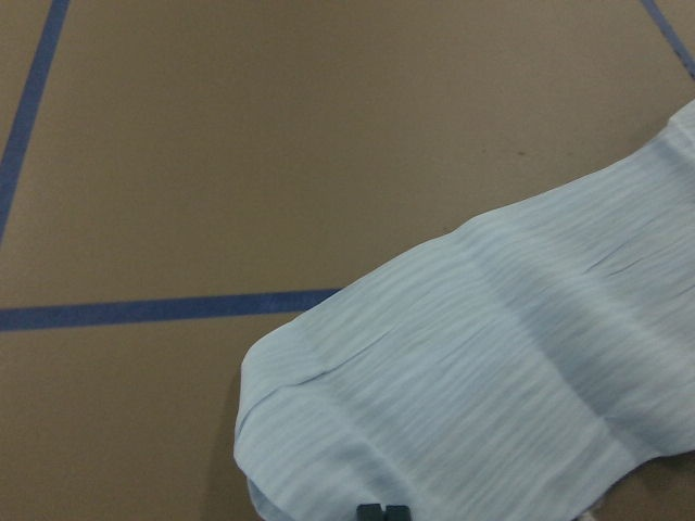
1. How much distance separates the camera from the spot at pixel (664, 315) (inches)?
9.0 inches.
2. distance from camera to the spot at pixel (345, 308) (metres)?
0.215 metres.
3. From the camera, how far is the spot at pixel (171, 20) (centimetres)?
30.2 centimetres.
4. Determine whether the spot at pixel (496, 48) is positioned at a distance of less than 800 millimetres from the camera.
Yes.
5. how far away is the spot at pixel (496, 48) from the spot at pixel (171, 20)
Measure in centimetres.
20.0 centimetres.
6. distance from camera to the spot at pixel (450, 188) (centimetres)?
25.7 centimetres.
